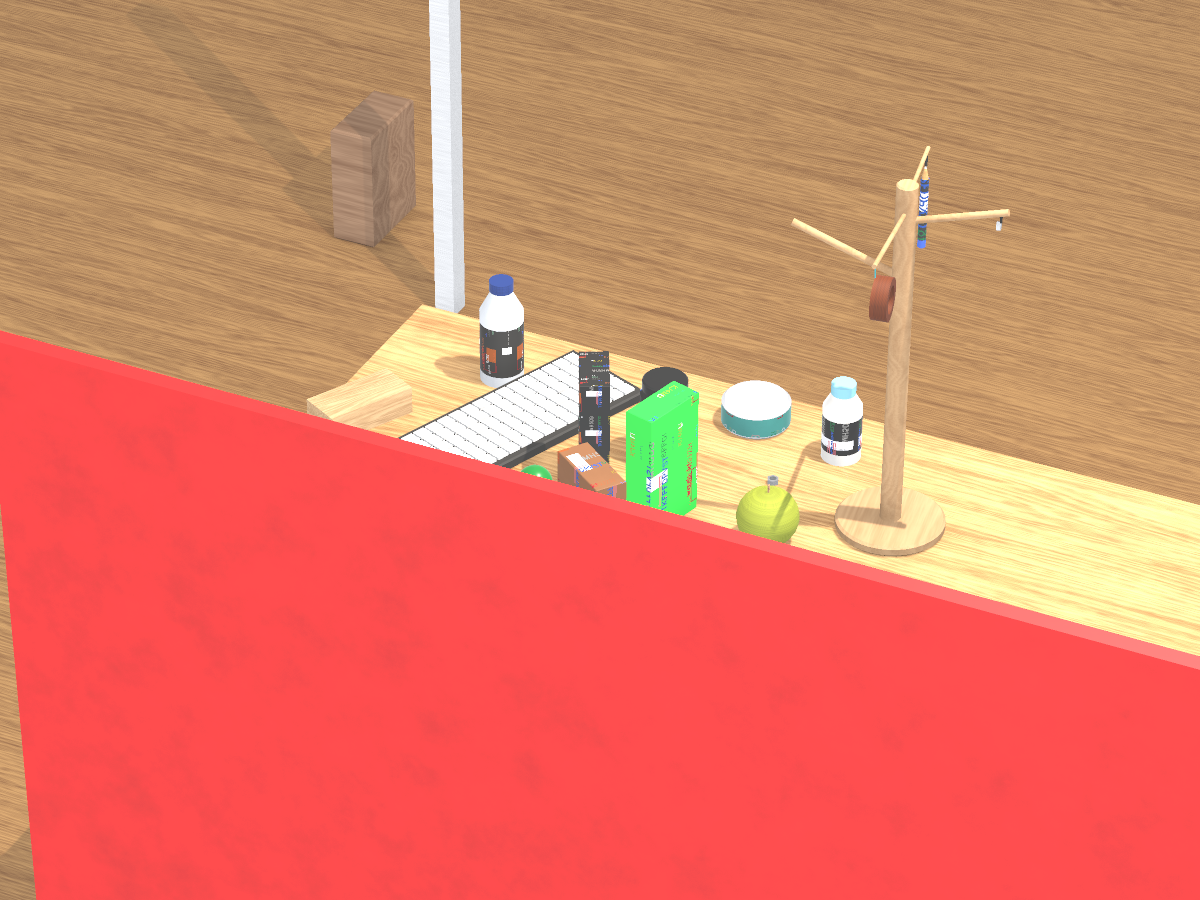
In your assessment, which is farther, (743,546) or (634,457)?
(634,457)

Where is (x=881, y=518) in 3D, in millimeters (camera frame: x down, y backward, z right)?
(80, -4923, 329)

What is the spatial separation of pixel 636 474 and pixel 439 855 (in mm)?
615

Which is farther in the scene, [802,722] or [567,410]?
[567,410]

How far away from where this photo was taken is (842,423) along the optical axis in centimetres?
500.5

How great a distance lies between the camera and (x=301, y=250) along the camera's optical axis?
6.991m

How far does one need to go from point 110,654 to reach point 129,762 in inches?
5.64

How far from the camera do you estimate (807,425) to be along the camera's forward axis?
511.3 centimetres

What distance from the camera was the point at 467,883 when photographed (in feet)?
14.657

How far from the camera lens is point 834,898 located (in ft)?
13.935

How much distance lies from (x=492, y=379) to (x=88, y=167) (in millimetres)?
2209

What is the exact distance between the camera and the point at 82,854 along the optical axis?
4.713 meters

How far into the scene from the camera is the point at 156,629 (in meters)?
4.476

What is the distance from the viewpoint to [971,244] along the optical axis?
23.019 ft

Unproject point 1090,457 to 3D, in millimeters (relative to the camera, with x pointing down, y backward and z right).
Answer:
(12, -6490, 756)

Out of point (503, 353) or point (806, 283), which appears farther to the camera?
point (806, 283)

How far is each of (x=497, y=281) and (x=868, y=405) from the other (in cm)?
159.0

